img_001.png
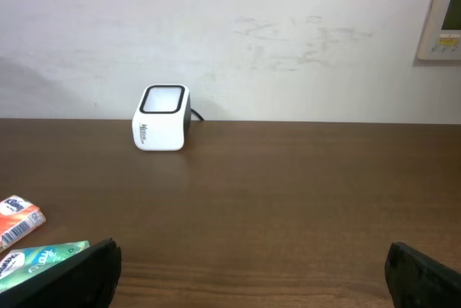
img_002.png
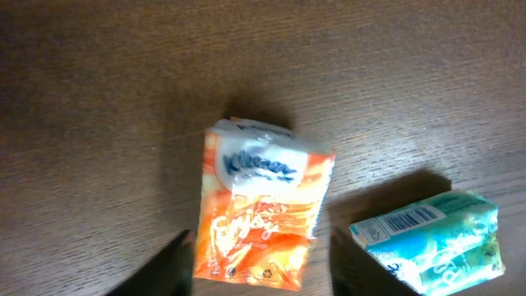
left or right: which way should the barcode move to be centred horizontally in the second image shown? left
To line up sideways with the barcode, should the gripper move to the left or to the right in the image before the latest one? left
